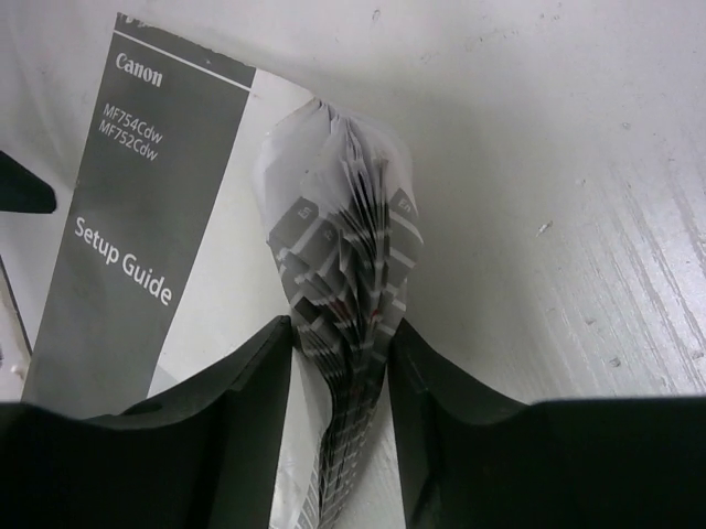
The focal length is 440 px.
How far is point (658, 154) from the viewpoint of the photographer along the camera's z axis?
0.114 metres

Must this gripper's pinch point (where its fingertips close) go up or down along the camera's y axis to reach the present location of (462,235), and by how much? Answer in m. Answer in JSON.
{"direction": "up", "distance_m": 0.029}

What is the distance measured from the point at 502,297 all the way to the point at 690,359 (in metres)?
0.051

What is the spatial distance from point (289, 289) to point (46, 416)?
0.081 metres

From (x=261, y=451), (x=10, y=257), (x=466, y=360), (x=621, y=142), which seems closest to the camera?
(x=261, y=451)

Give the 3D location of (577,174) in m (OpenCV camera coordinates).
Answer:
(0.063, -0.026, 0.123)

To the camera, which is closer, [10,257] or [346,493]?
[346,493]

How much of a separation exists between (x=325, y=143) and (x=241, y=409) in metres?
0.067

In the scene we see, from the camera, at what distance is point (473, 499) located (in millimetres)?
53

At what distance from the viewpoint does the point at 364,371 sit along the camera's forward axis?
0.123 m

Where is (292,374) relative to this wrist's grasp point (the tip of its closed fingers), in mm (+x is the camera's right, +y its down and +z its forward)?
(-17, 20, 9)

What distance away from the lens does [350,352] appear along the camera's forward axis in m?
0.119

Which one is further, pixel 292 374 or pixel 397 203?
pixel 292 374

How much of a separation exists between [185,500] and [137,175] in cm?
16.2

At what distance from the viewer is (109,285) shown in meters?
0.202

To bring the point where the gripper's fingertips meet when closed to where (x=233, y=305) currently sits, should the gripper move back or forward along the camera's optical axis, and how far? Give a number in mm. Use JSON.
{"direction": "forward", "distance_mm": 22}

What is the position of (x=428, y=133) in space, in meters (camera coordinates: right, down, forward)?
(0.024, -0.043, 0.140)

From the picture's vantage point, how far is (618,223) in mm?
120

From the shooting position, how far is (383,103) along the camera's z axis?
146 millimetres

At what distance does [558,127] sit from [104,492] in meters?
0.132

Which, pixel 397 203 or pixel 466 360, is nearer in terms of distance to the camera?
pixel 397 203

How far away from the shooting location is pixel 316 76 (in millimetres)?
156

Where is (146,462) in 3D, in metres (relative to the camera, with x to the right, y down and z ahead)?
(-0.024, 0.022, 0.049)

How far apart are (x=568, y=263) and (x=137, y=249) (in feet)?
0.562

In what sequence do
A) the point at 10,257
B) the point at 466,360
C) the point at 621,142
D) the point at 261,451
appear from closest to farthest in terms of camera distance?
1. the point at 261,451
2. the point at 621,142
3. the point at 466,360
4. the point at 10,257

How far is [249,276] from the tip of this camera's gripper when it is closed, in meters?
0.042

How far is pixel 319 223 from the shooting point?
10.9 cm
